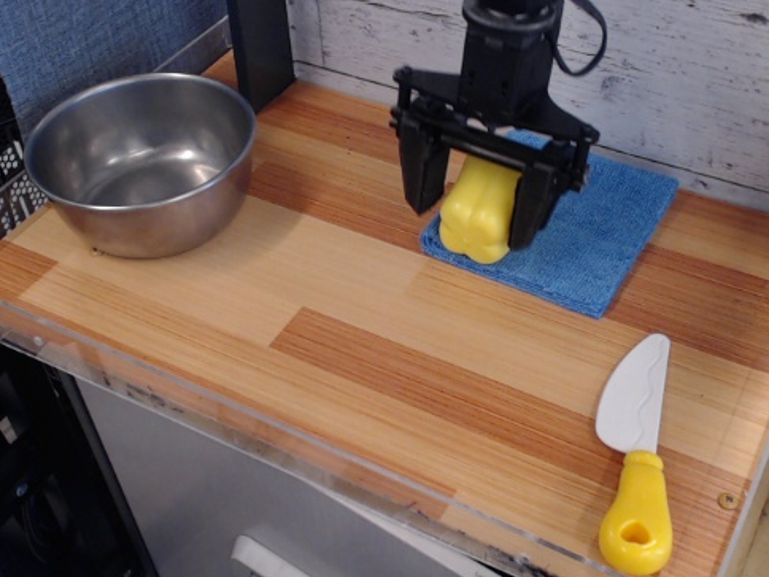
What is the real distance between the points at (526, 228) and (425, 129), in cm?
6.7
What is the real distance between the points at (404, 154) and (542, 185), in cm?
7.2
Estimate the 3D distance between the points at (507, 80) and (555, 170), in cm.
4.6
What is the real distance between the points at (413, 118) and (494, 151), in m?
0.042
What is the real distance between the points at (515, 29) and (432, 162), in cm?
9.3
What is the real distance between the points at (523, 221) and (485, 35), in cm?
8.9
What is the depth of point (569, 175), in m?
0.440
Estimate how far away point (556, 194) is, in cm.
46.6
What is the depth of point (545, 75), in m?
0.454
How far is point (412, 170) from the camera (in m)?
0.471
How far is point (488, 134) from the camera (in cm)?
45.8
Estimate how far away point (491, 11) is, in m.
0.410
